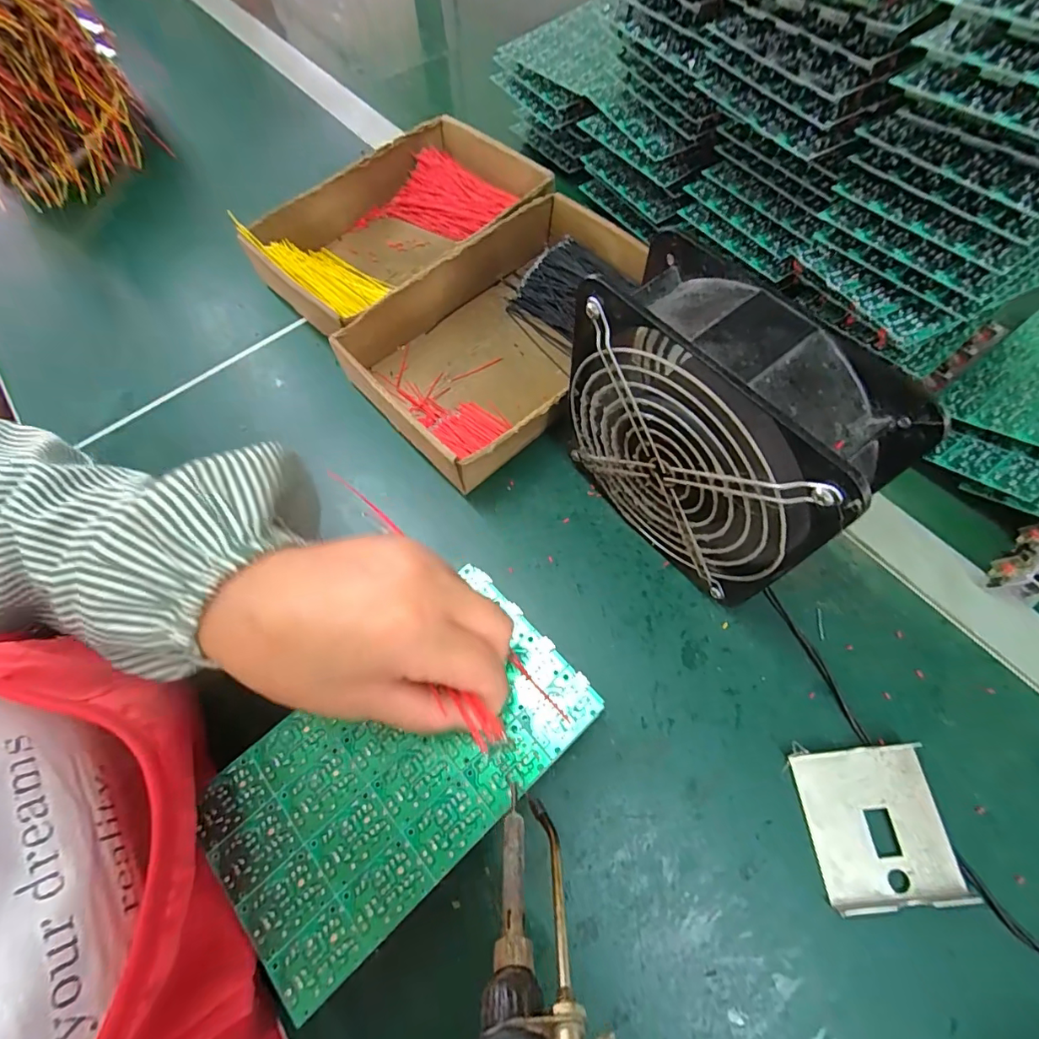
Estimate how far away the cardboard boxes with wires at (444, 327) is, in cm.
40.0
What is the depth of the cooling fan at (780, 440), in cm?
26.2
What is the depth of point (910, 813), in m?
0.24
